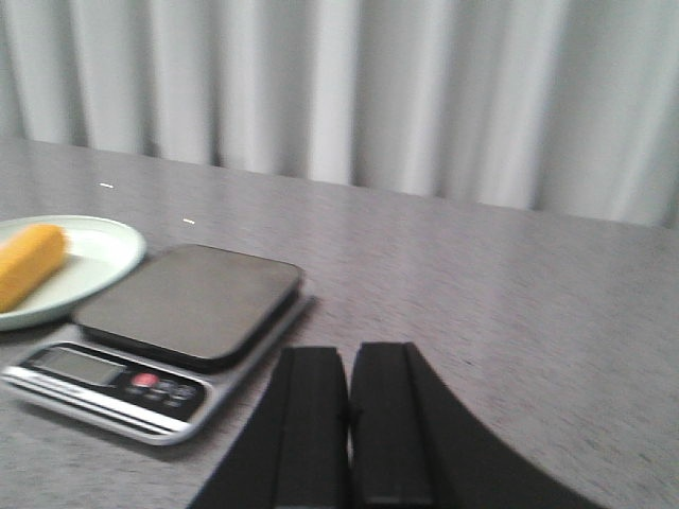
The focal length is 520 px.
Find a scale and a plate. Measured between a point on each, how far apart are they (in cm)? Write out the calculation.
Scale: at (142, 371), depth ≈ 35.3 cm
Plate: at (104, 248), depth ≈ 53.5 cm
Offset in the image plane ≈ 13.3 cm
Depth offset = 53.5 − 35.3 = 18.2 cm
Distance = √(offset in the image plane² + depth offset²) = √(13.3² + 18.2²) = 22.5 cm
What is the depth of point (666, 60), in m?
0.602
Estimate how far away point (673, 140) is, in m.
0.631
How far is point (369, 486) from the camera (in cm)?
7.1
